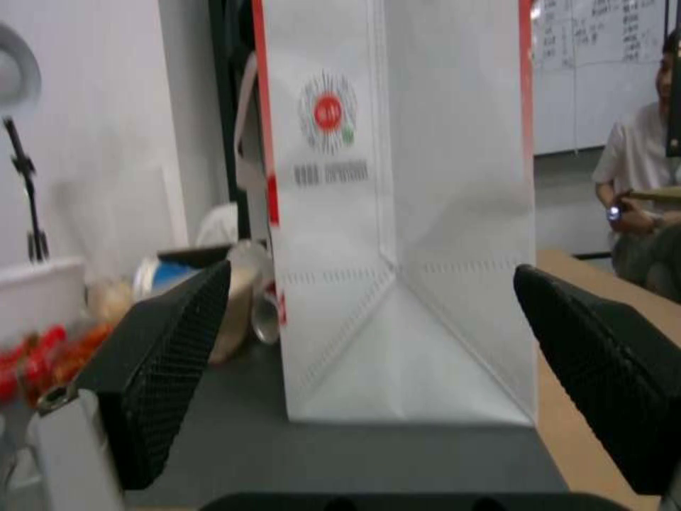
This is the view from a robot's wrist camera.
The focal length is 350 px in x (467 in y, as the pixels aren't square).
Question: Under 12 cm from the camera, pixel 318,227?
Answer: Nope

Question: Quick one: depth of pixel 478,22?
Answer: 22.4 cm from the camera.

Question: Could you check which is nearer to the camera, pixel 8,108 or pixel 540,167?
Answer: Closer: pixel 8,108

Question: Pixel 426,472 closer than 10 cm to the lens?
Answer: Nope

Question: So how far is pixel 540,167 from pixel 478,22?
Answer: About 287.5 cm.

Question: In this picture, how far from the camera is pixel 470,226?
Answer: The depth is 24.2 cm.

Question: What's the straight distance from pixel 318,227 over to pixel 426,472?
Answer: That's roughly 14.8 cm.

